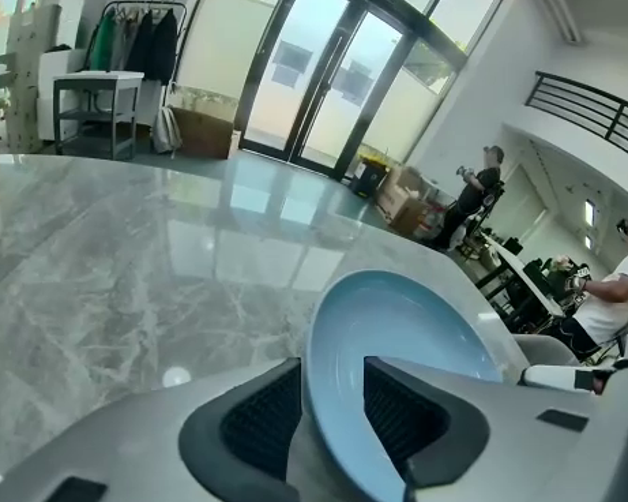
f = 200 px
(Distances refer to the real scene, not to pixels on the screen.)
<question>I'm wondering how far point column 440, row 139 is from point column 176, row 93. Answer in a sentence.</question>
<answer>From point column 176, row 93 to point column 440, row 139 it is 3.62m.</answer>
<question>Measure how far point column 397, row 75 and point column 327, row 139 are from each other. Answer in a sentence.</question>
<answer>As the crow flies, point column 397, row 75 to point column 327, row 139 is 1.35m.</answer>
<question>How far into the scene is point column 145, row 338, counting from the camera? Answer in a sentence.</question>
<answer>The distance between the lens and point column 145, row 338 is 0.12m.</answer>
